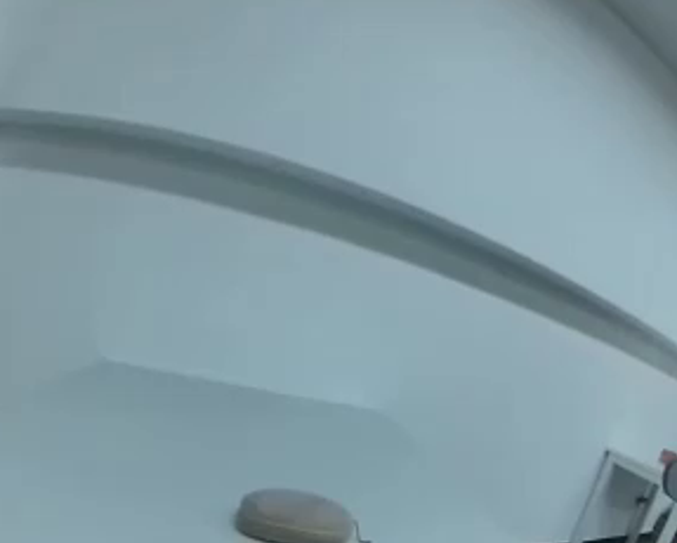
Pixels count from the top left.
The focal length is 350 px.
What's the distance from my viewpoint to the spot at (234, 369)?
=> 4.0 ft
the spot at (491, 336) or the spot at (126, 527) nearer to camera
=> the spot at (126, 527)
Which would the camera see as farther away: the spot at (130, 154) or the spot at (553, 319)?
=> the spot at (553, 319)
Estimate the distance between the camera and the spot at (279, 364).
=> 4.2 ft
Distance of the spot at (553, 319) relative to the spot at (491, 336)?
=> 1.3 ft
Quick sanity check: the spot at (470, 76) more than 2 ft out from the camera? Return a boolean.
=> true
